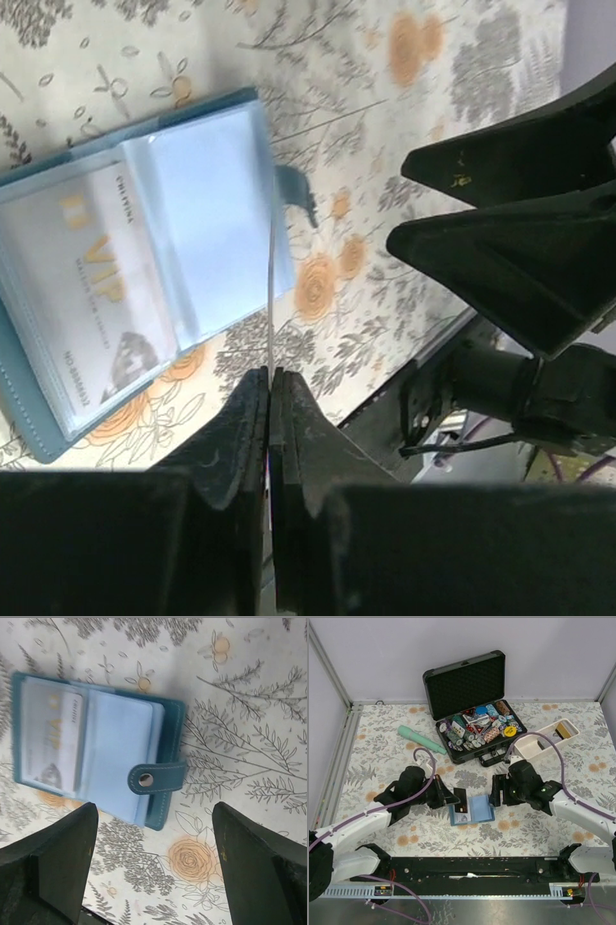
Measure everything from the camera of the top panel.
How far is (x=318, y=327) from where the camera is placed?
35.0 centimetres

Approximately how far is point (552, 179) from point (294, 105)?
0.438 feet

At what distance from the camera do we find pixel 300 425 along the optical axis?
0.324ft

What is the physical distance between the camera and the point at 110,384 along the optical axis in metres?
0.217

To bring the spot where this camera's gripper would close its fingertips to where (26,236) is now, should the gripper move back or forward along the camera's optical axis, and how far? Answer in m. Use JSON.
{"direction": "forward", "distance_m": 0.029}

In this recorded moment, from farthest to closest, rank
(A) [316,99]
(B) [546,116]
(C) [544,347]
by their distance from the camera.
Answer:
(A) [316,99]
(B) [546,116]
(C) [544,347]

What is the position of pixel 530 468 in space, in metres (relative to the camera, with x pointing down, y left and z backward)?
(0.199, -0.275, -0.692)

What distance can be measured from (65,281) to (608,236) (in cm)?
19.1

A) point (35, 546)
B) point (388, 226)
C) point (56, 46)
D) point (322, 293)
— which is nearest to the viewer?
point (35, 546)

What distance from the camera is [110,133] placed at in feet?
0.682

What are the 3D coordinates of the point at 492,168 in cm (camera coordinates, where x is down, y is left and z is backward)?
(-6.7, -8.8, -26.8)

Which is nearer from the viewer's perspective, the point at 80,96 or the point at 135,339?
the point at 80,96

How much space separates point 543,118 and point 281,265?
0.473ft

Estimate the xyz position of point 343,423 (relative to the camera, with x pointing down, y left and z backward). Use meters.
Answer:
(0.083, -0.025, -0.398)

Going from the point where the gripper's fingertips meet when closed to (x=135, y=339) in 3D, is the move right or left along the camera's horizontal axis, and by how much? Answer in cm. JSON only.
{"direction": "left", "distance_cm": 6.1}

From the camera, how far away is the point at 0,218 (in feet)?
0.556

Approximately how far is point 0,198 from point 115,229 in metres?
0.044

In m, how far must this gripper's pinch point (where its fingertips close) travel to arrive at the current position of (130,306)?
0.095

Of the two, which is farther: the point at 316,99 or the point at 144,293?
the point at 316,99

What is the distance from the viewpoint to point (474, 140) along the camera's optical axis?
26.1 centimetres

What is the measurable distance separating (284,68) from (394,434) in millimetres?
301

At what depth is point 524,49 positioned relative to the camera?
54.5 centimetres

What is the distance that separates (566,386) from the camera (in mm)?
442

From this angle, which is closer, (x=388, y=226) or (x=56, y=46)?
(x=56, y=46)

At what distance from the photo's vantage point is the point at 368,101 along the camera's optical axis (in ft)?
1.140

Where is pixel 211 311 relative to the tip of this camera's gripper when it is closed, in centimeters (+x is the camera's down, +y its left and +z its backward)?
(-1.8, 3.6, -11.0)

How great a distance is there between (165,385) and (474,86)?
370 millimetres
